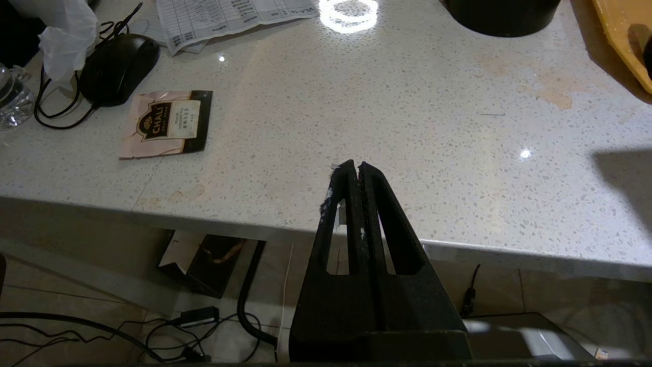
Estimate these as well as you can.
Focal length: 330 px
Taking its longest dimension, the black mouse at (120,61) measures about 11.1 centimeters.
The black mouse at (120,61) lies at roughly 41.2 centimeters from the camera.
The width across the black mouse at (120,61) works out to 7.3 centimeters.
